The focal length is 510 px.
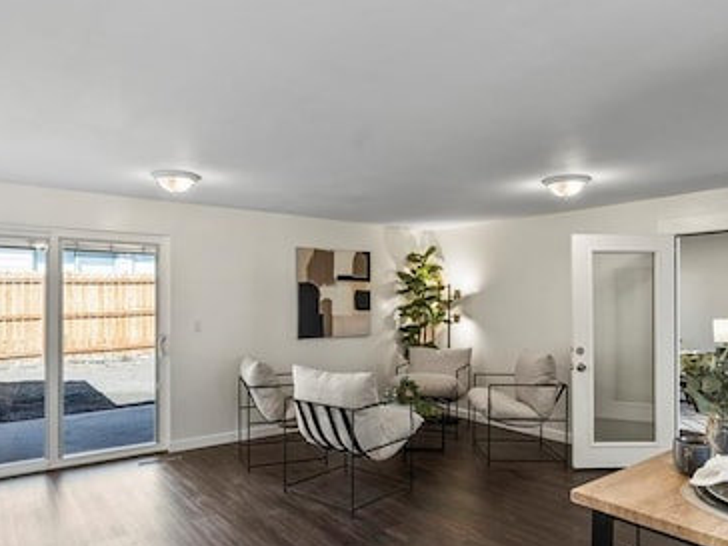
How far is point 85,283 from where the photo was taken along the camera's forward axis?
14.9 feet

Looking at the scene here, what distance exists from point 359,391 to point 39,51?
8.22ft

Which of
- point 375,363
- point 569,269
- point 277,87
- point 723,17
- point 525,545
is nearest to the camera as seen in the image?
point 723,17

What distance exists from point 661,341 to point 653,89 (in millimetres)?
2812

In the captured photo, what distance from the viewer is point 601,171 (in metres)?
3.69

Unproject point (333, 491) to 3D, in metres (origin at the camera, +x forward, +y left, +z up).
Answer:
(3.73, 0.23, -1.65)

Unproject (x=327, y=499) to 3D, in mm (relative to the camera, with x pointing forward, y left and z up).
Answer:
(3570, 266, -1642)

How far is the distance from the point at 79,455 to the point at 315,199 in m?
3.09

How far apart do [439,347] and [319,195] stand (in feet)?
9.84

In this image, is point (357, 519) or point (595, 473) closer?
point (357, 519)

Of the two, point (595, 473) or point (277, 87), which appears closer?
point (277, 87)

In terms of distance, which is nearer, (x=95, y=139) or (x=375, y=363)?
(x=95, y=139)

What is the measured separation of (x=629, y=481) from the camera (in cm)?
151

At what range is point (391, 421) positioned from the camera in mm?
3653

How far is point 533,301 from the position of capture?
18.3 feet

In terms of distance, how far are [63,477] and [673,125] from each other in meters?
4.92

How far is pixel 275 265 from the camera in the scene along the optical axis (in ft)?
18.2

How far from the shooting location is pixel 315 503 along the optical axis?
3490 mm

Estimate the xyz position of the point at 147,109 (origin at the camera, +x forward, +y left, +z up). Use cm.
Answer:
(256, 106, 79)

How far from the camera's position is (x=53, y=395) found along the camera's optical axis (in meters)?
4.24

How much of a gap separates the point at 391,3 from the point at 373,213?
12.4ft

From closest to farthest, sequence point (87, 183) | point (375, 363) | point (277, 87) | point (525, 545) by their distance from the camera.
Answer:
point (277, 87) < point (525, 545) < point (87, 183) < point (375, 363)

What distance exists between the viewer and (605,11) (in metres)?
1.71
